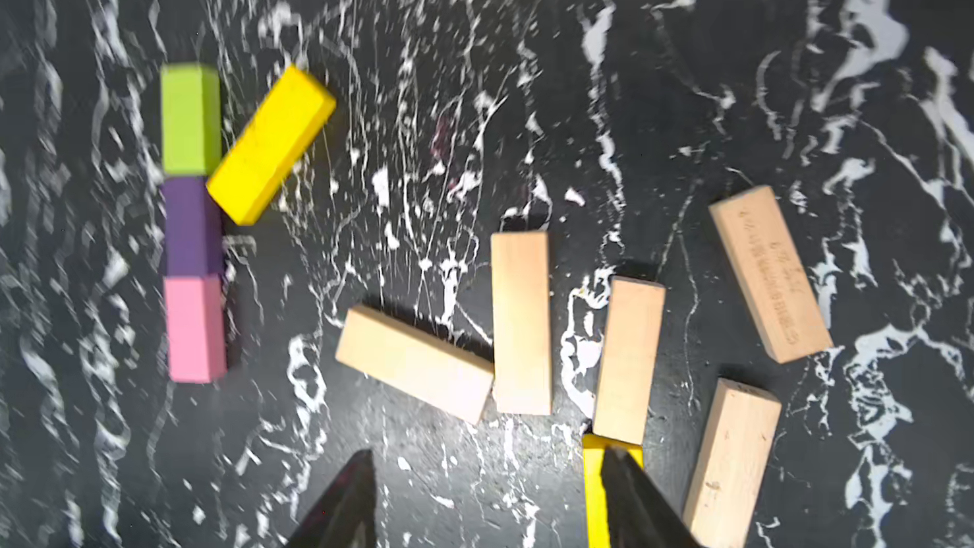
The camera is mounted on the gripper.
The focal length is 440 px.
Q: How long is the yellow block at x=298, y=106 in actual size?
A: about 9.3cm
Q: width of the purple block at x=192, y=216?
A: about 3.4cm
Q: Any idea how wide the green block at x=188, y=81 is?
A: about 3.4cm
